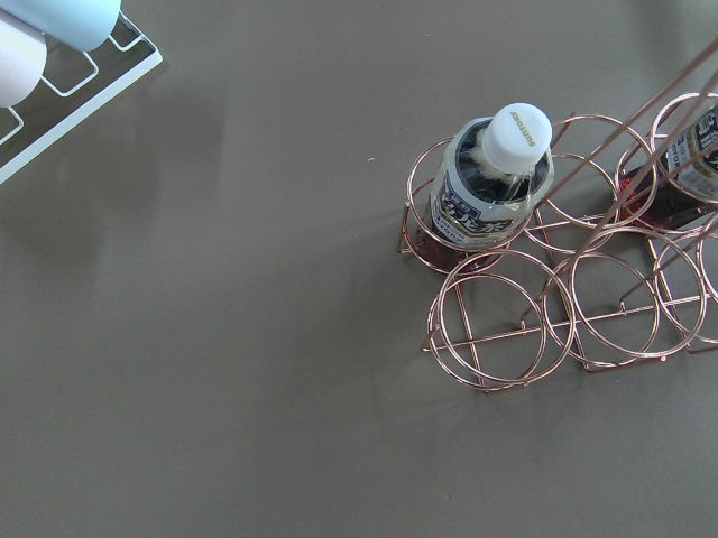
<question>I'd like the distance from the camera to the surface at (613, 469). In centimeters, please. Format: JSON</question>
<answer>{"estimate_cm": 41.1}</answer>
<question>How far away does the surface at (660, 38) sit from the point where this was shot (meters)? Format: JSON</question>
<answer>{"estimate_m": 0.524}</answer>
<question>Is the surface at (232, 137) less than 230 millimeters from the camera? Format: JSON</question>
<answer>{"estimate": false}</answer>
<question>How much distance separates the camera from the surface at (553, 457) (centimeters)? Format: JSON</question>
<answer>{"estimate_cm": 41.3}</answer>
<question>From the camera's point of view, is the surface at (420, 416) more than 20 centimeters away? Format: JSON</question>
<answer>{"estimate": true}</answer>
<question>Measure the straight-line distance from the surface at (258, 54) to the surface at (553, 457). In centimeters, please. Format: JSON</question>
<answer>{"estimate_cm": 45.9}</answer>
